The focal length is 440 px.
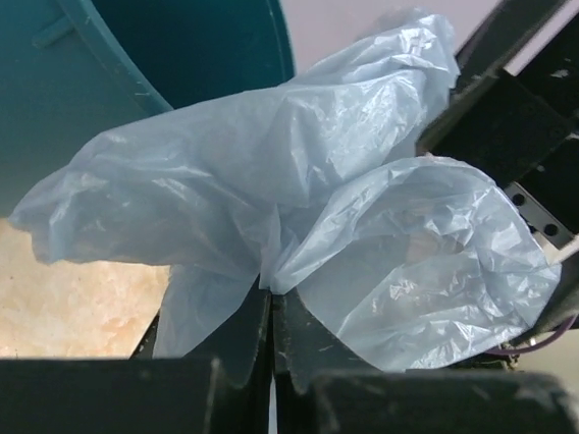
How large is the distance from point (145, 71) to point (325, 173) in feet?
1.11

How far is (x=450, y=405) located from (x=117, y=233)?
11.7 centimetres

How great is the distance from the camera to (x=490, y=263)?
0.14 metres

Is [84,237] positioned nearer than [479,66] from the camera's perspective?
Yes

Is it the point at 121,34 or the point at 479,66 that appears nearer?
the point at 479,66

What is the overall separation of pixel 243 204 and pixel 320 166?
0.081ft

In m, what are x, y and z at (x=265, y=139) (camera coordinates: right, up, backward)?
(-0.007, 0.022, -0.126)

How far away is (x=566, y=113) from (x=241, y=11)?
0.27 meters

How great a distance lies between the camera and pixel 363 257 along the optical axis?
0.13 metres

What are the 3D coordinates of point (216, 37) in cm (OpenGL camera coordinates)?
(-6.4, 15.7, -38.4)

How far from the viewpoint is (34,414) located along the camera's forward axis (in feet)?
0.10

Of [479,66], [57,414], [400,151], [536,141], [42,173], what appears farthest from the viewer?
[42,173]

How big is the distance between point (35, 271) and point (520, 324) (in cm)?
41.5

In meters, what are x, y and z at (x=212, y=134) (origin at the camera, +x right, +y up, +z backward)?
(-0.022, 0.024, -0.128)

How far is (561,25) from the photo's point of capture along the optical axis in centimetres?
19.4

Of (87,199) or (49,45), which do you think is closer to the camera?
(87,199)

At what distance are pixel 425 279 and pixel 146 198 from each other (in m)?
0.09

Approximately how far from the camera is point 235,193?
0.416 ft

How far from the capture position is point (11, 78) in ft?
0.67

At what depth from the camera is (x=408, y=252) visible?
13.6cm

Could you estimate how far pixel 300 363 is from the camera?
0.250ft

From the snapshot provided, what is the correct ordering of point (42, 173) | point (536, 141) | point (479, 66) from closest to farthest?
point (479, 66) < point (536, 141) < point (42, 173)

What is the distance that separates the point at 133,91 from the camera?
188mm
